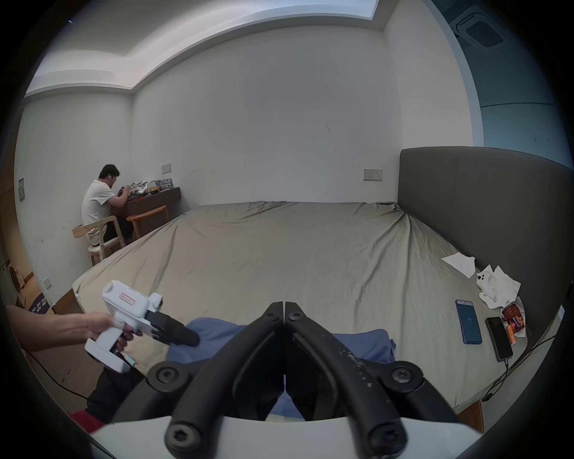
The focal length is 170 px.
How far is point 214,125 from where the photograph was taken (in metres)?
1.348

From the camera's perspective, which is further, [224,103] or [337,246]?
[224,103]

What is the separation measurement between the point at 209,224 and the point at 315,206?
81.2cm

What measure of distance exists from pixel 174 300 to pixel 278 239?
0.527 metres

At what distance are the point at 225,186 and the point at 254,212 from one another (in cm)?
56.0

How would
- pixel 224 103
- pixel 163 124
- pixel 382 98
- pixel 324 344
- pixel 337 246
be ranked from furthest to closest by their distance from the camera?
pixel 163 124 > pixel 224 103 > pixel 382 98 > pixel 337 246 > pixel 324 344

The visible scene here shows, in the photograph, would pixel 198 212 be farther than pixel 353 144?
Yes

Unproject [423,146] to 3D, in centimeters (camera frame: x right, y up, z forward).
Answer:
(96.6, 59.7, 85.4)

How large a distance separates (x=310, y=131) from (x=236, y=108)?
28.41 inches

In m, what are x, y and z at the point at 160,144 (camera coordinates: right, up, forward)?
(-1.508, 1.020, 1.489)

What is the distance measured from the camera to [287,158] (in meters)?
1.384

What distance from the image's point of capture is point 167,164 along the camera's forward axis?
61.98 inches

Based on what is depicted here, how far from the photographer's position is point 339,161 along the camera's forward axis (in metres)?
1.321

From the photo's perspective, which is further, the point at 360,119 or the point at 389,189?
the point at 389,189

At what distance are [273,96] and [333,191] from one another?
1.017 m

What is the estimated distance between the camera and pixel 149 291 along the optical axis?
45.6 centimetres

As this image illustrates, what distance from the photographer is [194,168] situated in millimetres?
1548

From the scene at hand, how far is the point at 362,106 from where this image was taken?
3.590 feet

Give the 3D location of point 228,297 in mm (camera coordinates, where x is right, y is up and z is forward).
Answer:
(-175, -200, 461)

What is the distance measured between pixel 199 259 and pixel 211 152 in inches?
49.16

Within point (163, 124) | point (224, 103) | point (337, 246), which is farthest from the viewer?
point (163, 124)

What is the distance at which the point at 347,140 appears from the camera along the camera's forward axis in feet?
4.071

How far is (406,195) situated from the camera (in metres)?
1.122
